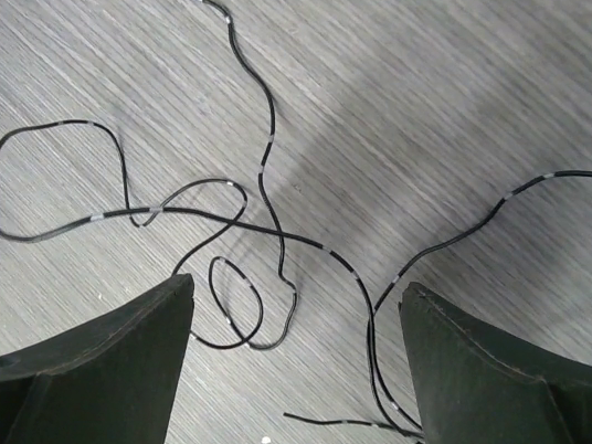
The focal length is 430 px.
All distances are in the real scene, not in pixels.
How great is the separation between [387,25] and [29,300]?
0.827ft

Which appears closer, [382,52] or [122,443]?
[122,443]

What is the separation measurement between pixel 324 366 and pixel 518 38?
0.137 m

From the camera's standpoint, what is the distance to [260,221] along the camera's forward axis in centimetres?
17.3

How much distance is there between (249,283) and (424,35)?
0.115 meters

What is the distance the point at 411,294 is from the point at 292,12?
9.9 cm

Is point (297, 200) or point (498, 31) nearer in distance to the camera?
point (498, 31)

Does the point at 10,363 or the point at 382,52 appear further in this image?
the point at 382,52

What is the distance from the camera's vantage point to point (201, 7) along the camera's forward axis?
0.157m

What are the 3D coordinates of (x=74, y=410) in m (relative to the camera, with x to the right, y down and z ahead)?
(-0.038, 0.032, 0.072)

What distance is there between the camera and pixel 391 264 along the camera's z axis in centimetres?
15.5

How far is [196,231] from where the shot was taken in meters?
0.189

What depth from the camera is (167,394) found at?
0.122 metres

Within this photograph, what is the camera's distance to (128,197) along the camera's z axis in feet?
0.654

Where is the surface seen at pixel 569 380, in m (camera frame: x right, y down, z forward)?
(0.040, 0.023, 0.062)

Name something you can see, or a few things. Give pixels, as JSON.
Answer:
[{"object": "black cable", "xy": [238, 224]}]

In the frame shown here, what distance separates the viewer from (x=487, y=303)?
14.4cm

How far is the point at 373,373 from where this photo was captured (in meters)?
0.171
